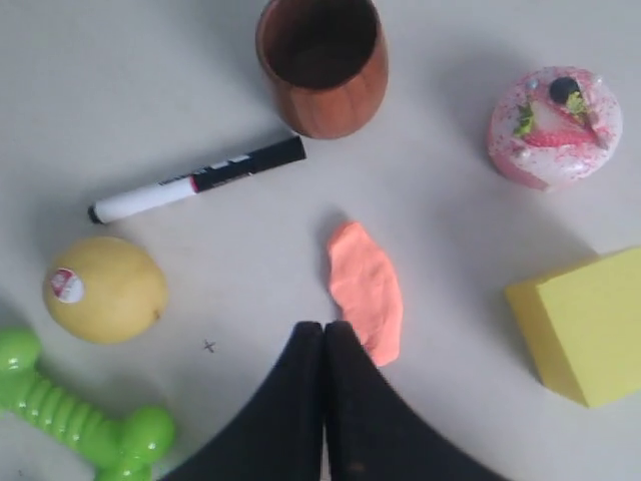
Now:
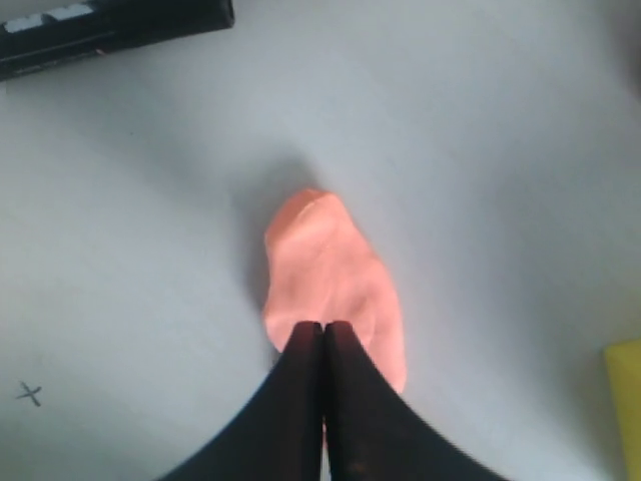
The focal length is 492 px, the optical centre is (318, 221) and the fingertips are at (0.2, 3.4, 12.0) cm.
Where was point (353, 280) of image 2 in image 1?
[370, 260]
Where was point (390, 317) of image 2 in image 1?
[391, 276]
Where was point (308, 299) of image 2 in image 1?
[351, 272]
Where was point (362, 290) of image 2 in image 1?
[375, 264]
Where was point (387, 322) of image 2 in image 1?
[389, 278]
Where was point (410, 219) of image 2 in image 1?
[395, 231]
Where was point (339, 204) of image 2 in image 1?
[360, 226]
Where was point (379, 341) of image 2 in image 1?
[387, 288]
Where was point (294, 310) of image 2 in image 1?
[344, 279]
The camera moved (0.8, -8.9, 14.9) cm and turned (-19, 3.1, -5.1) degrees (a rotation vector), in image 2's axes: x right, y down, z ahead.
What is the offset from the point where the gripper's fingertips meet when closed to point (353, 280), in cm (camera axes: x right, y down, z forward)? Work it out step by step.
In image 1: (370, 260)
Lens distortion: small
Without the rotation = (370, 260) rotated by (19, -3.1, 5.1) degrees = (348, 98)
Shift in y = 98 - 280 = -182 px
Pixels from centre = 98 - 221 = -123 px
Depth = (focal length * move down - pixels from centre * move ahead) / shift = (492 * (-8.9) - (-123) * 14.9) / (-182) = (-4378.8 - (-1832.7)) / (-182) = -2546.1 / (-182) = 14.0 cm
Right of the camera = (x - centre x) * depth / focal length = (353 - 318) * 14.0 / 492 = 1.0 cm
Down from the camera = (y - centre y) * depth / focal length = (280 - 221) * 14.0 / 492 = 1.7 cm
Offset = (right, down, depth) - fingertips = (1.0, 1.7, 14.0) - (0.2, 3.4, 12.0) = (0.8, -1.7, 2.0) cm
Between the fingers? no
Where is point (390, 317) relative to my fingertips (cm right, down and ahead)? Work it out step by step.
In image 1: (391, 276)
Lens distortion: small
Without the rotation = (391, 276) rotated by (19, -3.1, 5.1) degrees = (367, 116)
Shift in y = 116 - 317 = -201 px
Pixels from centre = 116 - 221 = -105 px
Depth = (focal length * move down - pixels from centre * move ahead) / shift = (492 * (-8.9) - (-105) * 14.9) / (-201) = (-4378.8 - (-1564.5)) / (-201) = -2814.3 / (-201) = 14.0 cm
Right of the camera = (x - centre x) * depth / focal length = (390 - 318) * 14.0 / 492 = 2.0 cm
Down from the camera = (y - centre y) * depth / focal length = (317 - 221) * 14.0 / 492 = 2.7 cm
Offset = (right, down, depth) - fingertips = (2.0, 2.7, 14.0) - (0.2, 3.4, 12.0) = (1.8, -0.7, 2.0) cm
Between the fingers? no
